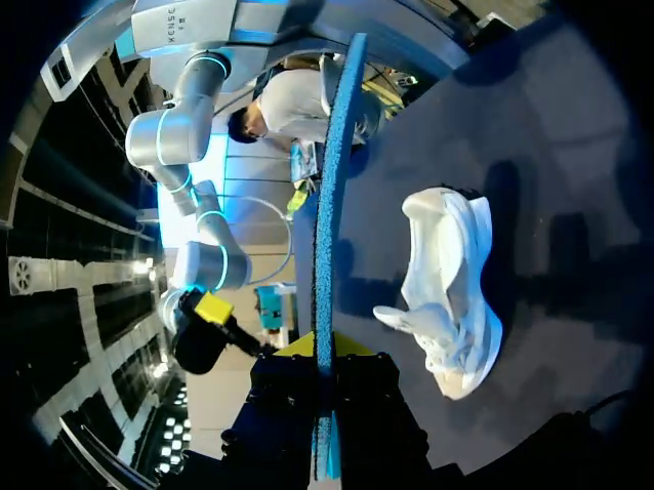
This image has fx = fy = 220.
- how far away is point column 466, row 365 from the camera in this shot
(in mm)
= 190
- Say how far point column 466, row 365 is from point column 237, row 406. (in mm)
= 2626
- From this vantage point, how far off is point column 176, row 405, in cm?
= 363
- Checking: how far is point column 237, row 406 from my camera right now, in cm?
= 181
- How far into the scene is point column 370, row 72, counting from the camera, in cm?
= 150
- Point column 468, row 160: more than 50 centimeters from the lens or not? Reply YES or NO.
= NO
